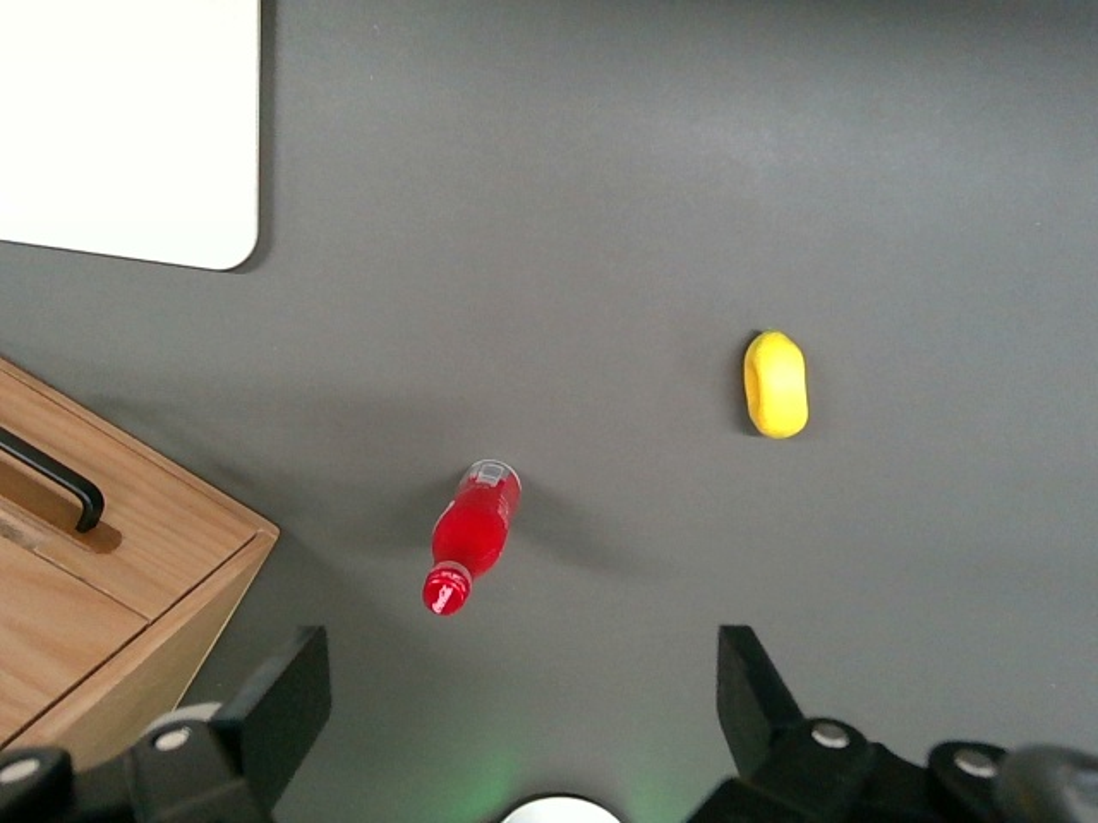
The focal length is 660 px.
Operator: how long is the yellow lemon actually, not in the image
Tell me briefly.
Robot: It measures roughly 84 millimetres.
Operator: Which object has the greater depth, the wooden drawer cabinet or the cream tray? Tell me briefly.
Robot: The cream tray is further away.
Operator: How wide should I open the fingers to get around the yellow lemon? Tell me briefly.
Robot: Looks like 49 millimetres.
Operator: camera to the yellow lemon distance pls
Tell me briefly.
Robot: Approximately 502 millimetres.
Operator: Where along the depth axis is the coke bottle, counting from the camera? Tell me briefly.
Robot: 459 millimetres, roughly.
